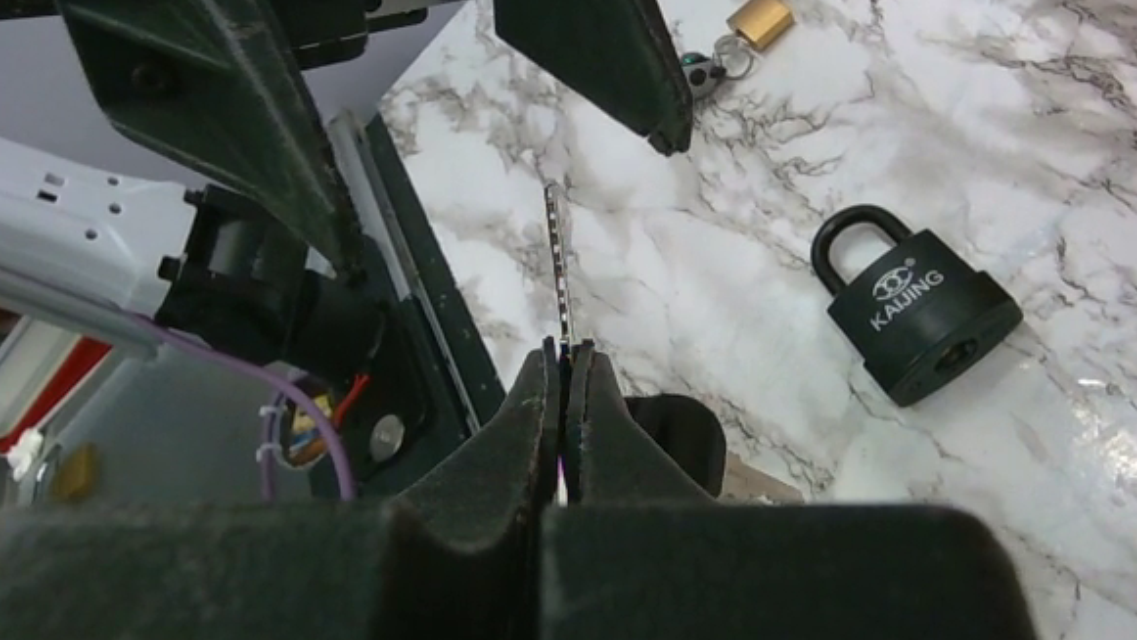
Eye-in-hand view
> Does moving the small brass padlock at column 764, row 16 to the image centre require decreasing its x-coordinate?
yes
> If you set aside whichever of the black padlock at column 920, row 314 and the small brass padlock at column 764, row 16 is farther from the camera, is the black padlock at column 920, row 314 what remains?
yes
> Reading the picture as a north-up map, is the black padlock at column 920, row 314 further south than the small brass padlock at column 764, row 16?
yes
